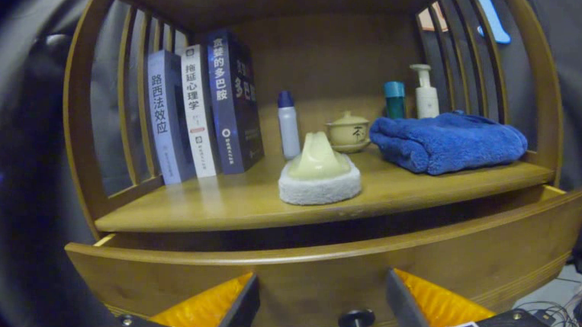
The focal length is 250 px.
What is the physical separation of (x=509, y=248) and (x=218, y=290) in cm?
20.6

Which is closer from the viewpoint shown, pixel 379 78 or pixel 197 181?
pixel 197 181

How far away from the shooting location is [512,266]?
0.408ft

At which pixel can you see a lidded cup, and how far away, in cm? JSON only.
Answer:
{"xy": [348, 132], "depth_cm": 43.3}

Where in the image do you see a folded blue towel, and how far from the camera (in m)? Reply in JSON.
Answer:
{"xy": [448, 141], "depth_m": 0.224}

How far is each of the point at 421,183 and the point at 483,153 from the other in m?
0.091

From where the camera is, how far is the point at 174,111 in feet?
1.223

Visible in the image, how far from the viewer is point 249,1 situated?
398mm

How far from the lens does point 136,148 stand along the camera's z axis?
0.325 meters

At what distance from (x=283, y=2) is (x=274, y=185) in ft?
1.436

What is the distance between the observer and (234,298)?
108mm

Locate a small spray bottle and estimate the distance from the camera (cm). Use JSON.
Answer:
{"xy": [287, 123], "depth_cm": 44.6}

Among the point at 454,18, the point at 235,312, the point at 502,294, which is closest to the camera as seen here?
the point at 235,312

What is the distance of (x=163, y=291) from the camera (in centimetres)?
15.2

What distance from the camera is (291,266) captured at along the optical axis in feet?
0.451

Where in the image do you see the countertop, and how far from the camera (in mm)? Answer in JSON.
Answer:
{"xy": [226, 204], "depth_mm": 240}

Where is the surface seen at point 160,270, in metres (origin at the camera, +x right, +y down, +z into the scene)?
(-0.099, 0.086, 0.149)

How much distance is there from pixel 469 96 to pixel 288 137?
346mm

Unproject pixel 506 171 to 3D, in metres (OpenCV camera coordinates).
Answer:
(0.244, 0.004, 0.207)

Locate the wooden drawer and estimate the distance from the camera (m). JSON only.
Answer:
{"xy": [325, 264], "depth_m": 0.135}

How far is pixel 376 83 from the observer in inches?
20.30

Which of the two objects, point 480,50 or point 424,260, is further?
point 480,50
